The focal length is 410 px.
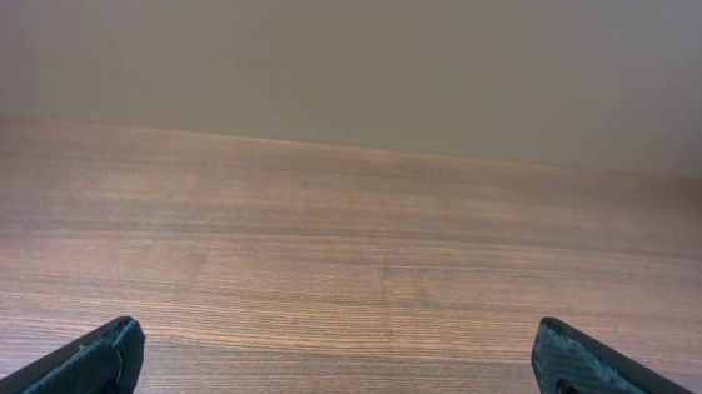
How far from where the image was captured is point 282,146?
1.916 ft

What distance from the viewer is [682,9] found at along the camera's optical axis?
1.783ft

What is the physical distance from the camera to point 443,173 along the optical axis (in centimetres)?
57.9

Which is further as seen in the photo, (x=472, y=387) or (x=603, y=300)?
(x=603, y=300)

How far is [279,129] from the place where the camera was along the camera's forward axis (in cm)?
60.3

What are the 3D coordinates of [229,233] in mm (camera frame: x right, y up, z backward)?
(-120, -36, -399)

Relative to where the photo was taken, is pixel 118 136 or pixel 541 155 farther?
pixel 541 155

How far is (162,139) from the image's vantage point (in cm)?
55.9

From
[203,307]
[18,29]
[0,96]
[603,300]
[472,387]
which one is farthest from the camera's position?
[0,96]

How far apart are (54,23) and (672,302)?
30.67 inches

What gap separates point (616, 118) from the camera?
2.044ft

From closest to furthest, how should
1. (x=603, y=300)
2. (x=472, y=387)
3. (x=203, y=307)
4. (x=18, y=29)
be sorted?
(x=472, y=387), (x=203, y=307), (x=603, y=300), (x=18, y=29)

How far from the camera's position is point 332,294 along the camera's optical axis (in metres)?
0.346

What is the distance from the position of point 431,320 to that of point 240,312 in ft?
0.502

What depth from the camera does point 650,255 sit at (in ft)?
1.528

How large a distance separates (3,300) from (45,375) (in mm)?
311

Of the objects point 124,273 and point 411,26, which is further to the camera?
point 411,26

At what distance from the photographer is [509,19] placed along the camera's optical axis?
0.539m

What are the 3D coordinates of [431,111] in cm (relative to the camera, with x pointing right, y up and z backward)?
(11.8, 12.6, -60.2)

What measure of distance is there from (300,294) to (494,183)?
0.354m

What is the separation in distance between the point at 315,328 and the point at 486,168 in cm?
40.7

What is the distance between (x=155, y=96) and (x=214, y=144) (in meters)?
0.110

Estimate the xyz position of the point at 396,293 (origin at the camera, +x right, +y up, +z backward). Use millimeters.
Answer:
(39, -85, -358)
